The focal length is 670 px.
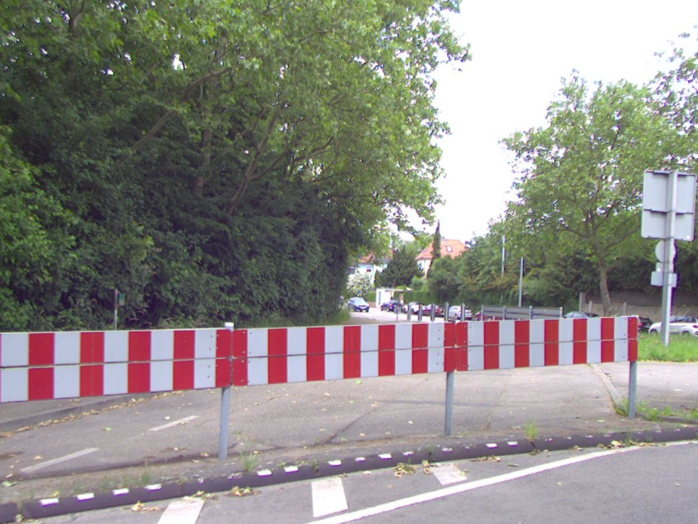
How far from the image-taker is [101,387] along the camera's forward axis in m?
5.18

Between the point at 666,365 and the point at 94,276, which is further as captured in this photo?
the point at 666,365

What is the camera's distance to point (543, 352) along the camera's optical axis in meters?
7.61

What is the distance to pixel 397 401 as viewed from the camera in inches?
381

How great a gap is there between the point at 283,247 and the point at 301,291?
6.04 ft

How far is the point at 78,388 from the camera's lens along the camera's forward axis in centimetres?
507

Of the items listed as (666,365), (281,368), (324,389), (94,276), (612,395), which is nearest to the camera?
(281,368)

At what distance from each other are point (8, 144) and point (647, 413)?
1053 cm

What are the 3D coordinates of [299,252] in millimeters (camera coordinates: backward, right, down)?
(-23245, -1773, -318)

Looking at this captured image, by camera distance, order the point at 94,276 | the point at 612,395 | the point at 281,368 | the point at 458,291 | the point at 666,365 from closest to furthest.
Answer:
the point at 281,368
the point at 612,395
the point at 94,276
the point at 666,365
the point at 458,291

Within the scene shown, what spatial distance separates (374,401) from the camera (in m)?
9.61

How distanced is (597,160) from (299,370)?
32.3 m

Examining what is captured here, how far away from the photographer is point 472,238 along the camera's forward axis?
7596 centimetres

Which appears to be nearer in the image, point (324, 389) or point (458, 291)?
point (324, 389)

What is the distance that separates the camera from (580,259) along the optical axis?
5947 cm

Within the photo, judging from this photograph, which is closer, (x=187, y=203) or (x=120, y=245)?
(x=120, y=245)

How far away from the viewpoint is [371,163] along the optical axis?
2415cm

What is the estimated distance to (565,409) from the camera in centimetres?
872

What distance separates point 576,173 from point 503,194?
21.2ft

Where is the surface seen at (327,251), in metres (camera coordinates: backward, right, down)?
(-27.91, -0.93, -0.40)

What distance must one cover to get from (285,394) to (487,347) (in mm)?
3937

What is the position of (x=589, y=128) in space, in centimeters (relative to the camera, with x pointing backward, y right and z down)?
(-3691, 1225, -657)

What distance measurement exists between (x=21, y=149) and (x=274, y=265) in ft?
33.3
